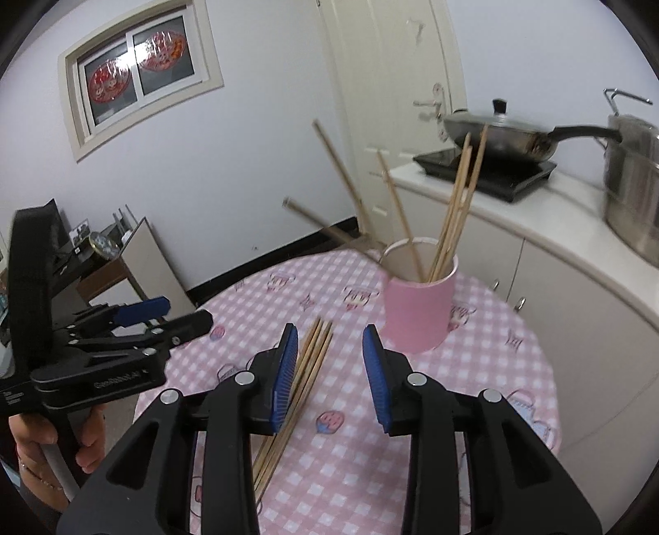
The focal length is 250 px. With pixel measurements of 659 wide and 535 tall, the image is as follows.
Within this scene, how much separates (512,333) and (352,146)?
1562 mm

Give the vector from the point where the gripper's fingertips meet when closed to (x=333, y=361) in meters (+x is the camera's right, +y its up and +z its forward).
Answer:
(0.005, -0.077, 0.166)

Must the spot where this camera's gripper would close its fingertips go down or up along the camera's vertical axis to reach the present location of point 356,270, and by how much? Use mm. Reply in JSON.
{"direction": "up", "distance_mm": 34}

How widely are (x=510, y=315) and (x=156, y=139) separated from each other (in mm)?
1694

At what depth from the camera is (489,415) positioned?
0.057m

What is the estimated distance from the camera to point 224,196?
57.15 inches

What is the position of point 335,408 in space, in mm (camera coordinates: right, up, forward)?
(7, -150, 245)

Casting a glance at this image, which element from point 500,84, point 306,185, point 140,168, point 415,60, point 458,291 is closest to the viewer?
point 458,291

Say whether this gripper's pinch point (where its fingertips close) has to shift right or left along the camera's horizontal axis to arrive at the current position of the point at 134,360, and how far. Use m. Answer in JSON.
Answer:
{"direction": "left", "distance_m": 0.094}

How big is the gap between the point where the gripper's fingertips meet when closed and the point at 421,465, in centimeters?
8.8

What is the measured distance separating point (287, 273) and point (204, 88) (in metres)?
1.383

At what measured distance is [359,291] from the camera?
387 mm

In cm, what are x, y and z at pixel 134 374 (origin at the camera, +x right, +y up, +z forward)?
(-9.5, -5.2, 9.0)

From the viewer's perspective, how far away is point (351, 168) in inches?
66.35

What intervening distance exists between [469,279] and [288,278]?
0.306m

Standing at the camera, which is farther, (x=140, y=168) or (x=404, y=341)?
(x=140, y=168)

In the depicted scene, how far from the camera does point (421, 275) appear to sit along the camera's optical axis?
0.906 ft

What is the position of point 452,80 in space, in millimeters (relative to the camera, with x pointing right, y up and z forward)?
(466, 709, 680)

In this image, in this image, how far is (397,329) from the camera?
27.2cm

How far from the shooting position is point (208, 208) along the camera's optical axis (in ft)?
4.719

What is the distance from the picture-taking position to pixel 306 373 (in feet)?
0.929

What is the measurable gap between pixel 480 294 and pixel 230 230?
5.066 feet

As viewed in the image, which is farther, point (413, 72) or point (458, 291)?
point (413, 72)

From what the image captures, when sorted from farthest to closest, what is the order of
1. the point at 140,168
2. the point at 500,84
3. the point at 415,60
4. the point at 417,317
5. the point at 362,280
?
the point at 140,168, the point at 415,60, the point at 500,84, the point at 362,280, the point at 417,317

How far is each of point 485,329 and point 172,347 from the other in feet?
1.088

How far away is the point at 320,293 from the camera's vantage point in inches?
15.89

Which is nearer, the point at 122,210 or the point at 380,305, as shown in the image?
the point at 380,305
